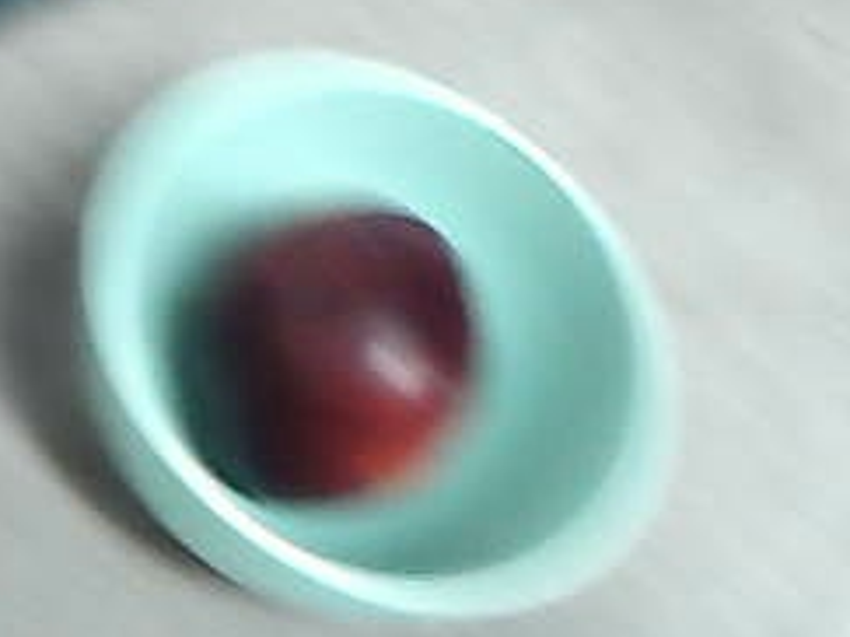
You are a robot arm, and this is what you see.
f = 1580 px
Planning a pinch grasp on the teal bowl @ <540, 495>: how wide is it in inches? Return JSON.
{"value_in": 4.9}

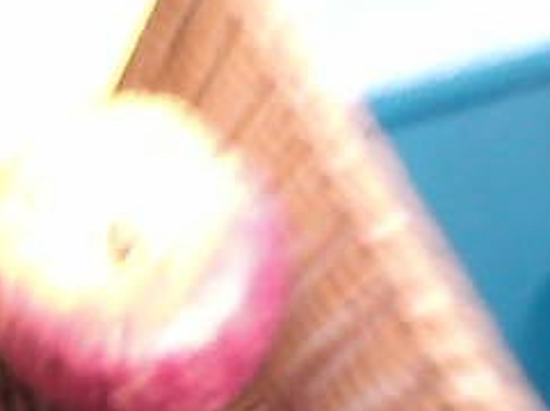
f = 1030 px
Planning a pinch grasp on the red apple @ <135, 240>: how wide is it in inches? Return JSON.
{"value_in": 2.7}

